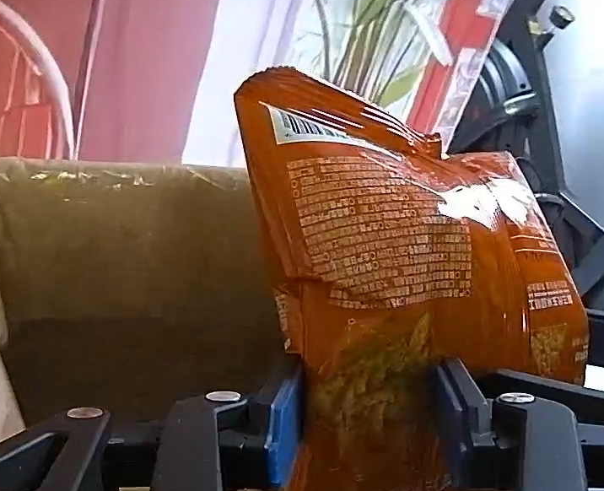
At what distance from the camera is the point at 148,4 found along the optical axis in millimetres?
461

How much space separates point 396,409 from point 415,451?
0.013 metres

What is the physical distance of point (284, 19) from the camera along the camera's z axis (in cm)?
54.7

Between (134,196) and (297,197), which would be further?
(134,196)

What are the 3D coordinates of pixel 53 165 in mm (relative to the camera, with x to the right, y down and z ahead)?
(-142, -44, 339)

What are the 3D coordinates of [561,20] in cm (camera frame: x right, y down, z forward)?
(55.2, -48.4, 121.7)

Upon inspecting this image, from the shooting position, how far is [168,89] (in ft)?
1.726

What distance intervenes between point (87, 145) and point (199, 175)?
7.74 inches

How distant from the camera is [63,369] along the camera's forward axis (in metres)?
0.406

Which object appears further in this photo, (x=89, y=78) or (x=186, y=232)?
(x=89, y=78)

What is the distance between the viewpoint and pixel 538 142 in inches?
52.08

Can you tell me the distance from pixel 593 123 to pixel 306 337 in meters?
1.545

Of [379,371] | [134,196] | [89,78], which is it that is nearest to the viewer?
[379,371]

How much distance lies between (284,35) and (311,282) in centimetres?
46.7

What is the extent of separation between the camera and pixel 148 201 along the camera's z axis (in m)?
0.360

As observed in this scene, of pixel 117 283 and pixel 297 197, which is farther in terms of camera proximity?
pixel 117 283

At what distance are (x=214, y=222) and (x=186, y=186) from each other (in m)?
0.029

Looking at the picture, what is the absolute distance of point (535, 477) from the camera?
0.247ft

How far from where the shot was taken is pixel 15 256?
0.348 meters

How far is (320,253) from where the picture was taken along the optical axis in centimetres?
13.6

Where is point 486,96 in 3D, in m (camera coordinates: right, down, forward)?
(0.432, -0.352, 1.421)

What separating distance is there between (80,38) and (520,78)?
1.132 m

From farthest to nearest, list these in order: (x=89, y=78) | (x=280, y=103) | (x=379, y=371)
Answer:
(x=89, y=78), (x=280, y=103), (x=379, y=371)
